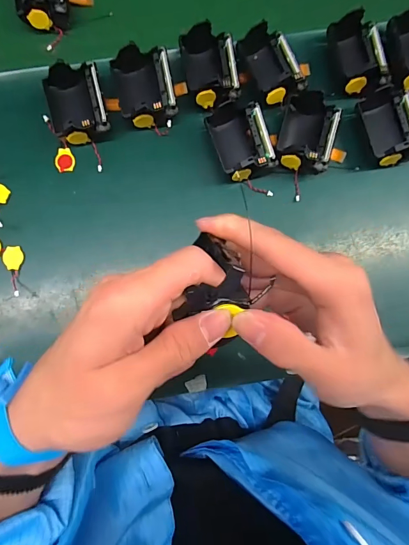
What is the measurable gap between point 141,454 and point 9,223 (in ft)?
0.858

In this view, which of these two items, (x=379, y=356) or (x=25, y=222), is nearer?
(x=379, y=356)

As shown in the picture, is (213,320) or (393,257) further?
(393,257)

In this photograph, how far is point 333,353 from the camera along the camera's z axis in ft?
0.635

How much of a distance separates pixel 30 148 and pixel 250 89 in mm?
234

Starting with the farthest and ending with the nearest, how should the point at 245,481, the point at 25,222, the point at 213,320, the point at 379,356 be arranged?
the point at 25,222
the point at 245,481
the point at 379,356
the point at 213,320

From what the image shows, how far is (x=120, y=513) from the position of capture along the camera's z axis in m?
0.296

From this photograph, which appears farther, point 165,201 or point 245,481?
point 165,201

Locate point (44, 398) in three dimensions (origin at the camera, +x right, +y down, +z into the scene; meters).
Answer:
(-0.075, 0.058, 0.161)

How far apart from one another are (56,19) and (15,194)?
19.6cm

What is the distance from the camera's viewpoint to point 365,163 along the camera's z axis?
39.3 cm

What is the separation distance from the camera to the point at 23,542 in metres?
0.232

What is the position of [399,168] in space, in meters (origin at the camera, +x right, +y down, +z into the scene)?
(0.203, -0.109, 0.394)

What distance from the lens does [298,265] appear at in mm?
197

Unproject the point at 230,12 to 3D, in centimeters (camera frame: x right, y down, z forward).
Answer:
(3.7, -38.5, 53.4)

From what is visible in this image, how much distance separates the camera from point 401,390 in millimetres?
229

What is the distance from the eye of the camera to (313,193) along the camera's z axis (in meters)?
0.389

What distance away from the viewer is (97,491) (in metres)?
0.320

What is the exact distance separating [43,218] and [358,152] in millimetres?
338

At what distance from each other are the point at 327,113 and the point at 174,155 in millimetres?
164

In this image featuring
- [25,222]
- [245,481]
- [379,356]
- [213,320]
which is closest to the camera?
[213,320]

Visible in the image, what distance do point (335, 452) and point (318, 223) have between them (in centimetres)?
22.6

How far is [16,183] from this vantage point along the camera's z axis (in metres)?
0.356
